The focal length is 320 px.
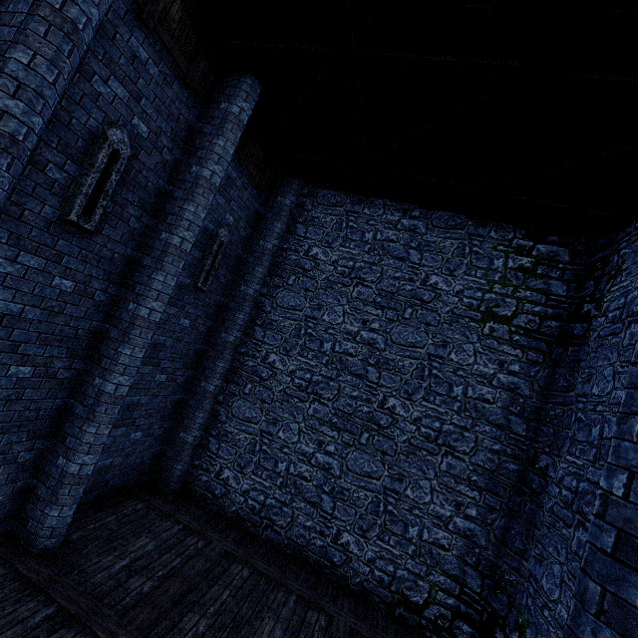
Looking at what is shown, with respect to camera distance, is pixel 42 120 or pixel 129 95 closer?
pixel 42 120

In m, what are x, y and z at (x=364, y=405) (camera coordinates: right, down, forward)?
(1.19, 2.26, 8.37)

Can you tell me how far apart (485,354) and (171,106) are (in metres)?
8.72

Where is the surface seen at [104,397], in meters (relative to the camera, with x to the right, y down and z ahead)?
(-3.91, 1.43, 5.81)

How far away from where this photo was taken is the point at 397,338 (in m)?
8.54

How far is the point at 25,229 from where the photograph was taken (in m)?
4.52

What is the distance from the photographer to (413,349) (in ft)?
27.5

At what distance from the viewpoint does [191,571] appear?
6.30 meters

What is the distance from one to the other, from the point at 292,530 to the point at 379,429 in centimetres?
340

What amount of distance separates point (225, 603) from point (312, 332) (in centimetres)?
604

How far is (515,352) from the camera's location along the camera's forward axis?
7828 mm

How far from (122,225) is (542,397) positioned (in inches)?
377

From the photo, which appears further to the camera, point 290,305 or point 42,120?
point 290,305

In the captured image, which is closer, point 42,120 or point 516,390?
point 42,120

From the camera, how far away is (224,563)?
689cm

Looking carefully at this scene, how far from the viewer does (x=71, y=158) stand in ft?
15.6

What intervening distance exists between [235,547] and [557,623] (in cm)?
622

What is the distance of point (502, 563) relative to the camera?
6.79 metres

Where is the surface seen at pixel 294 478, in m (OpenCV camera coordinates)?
(-0.64, 4.20, 8.38)

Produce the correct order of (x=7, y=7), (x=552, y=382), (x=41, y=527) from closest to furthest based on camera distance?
(x=7, y=7), (x=41, y=527), (x=552, y=382)

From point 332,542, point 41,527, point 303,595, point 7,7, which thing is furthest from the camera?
point 332,542

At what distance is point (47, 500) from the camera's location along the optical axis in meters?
5.61

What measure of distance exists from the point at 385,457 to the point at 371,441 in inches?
19.5
